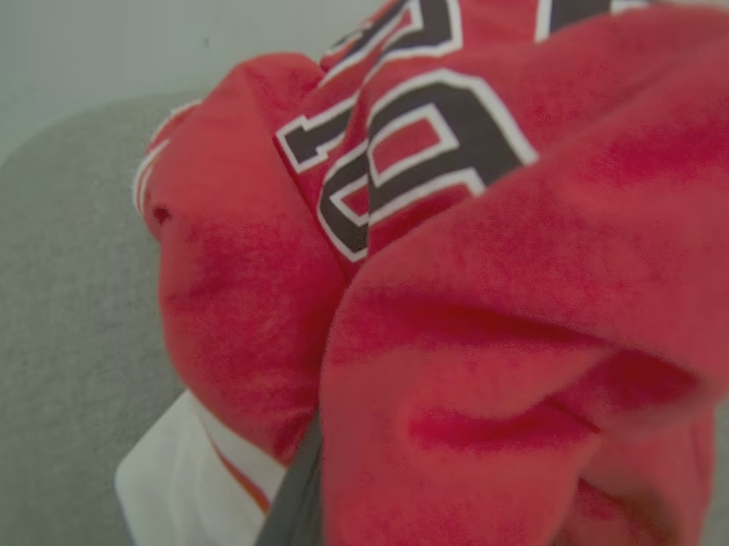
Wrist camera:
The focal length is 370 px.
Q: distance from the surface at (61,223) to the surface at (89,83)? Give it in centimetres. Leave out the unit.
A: 31.5
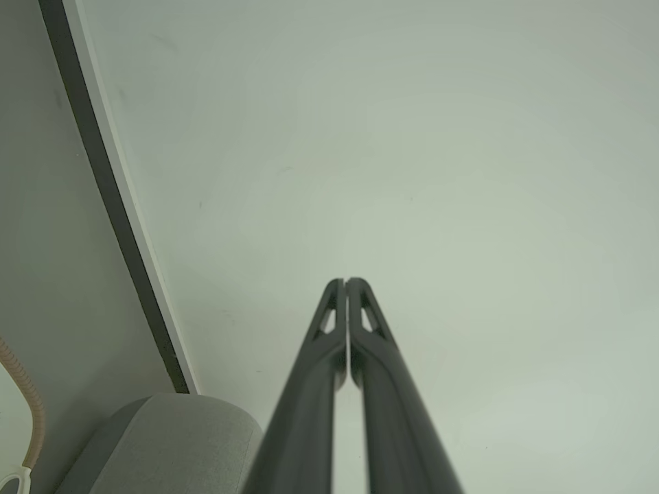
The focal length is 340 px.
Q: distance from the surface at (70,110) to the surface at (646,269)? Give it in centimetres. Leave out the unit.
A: 116.8
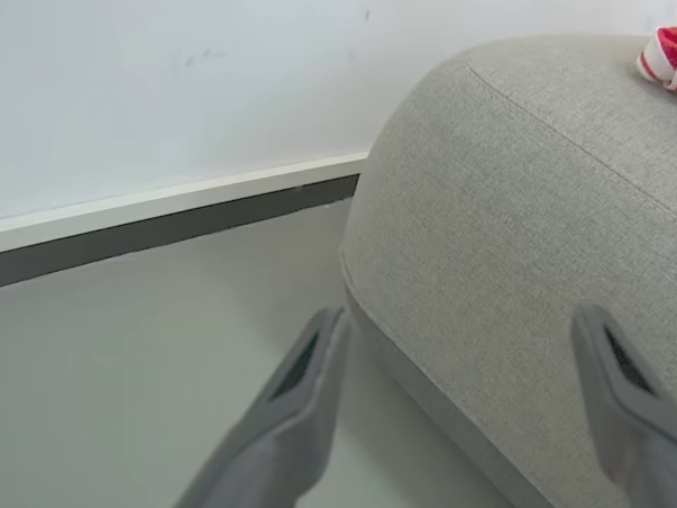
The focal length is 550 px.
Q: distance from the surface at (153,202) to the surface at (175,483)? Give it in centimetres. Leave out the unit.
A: 27.9
